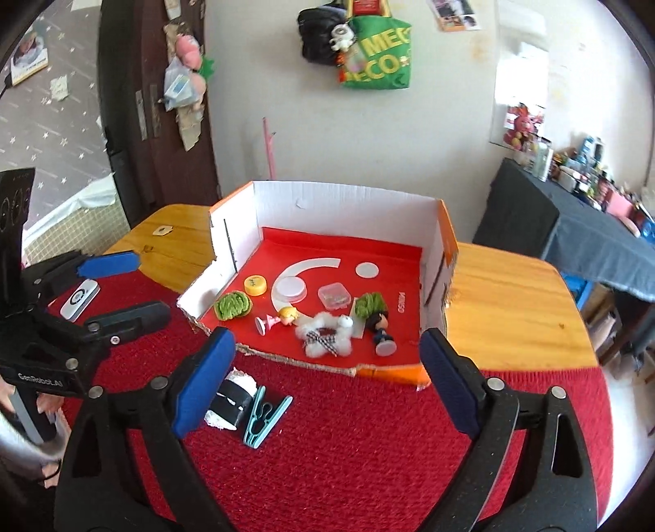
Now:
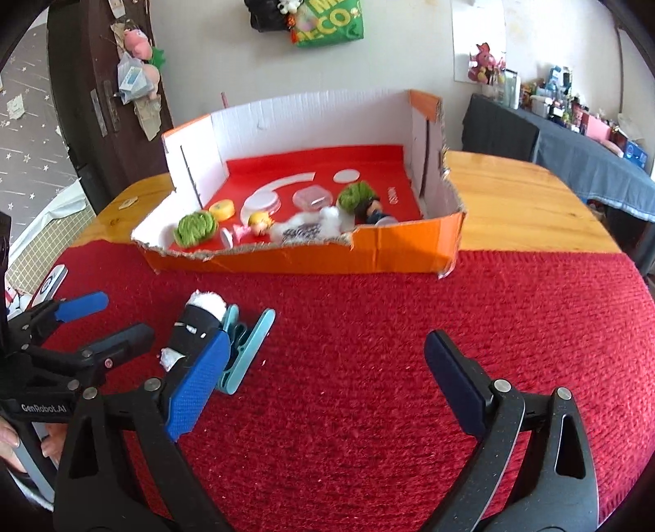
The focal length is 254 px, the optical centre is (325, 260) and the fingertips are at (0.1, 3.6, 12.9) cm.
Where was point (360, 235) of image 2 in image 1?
[361, 371]
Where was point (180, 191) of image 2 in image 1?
[220, 260]
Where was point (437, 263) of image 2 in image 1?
[417, 383]
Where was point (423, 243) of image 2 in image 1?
[408, 375]
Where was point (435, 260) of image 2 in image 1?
[415, 381]
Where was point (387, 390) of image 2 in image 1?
[357, 463]
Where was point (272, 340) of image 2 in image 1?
[288, 417]
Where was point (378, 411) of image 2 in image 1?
[350, 475]
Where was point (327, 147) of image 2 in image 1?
[355, 237]
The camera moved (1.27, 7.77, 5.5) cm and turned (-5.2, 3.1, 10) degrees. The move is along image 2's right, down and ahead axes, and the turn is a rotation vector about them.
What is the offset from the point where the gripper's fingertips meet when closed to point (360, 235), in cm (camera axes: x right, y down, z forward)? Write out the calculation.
Match in image 1: (361, 371)
Lens distortion: too large to triangulate
Depth by eye ~ 14.0 cm
Right of the camera = (x - centre x) * depth / focal length = (360 - 325) * 14.0 / 254 = 1.9 cm
Down from the camera = (y - centre y) * depth / focal length = (235 - 260) * 14.0 / 254 = -1.4 cm
From the fingertips = (right, down, depth) - fingertips = (1.9, -1.4, 14.0) - (0.1, 3.6, 12.9) = (1.8, -5.0, 1.1) cm
Would closing now pinch that exact spot? no
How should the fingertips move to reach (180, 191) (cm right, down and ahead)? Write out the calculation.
Match in image 1: (220, 260)
Lens distortion: too large to triangulate
Depth by eye ~ 25.6 cm
Right of the camera ~ -17.0 cm
Down from the camera ~ -8.2 cm
From the fingertips = (right, down, depth) - fingertips = (-17.0, -8.2, 25.6) - (0.1, 3.6, 12.9) = (-17.1, -11.8, 12.7) cm
Would closing now pinch that exact spot? no
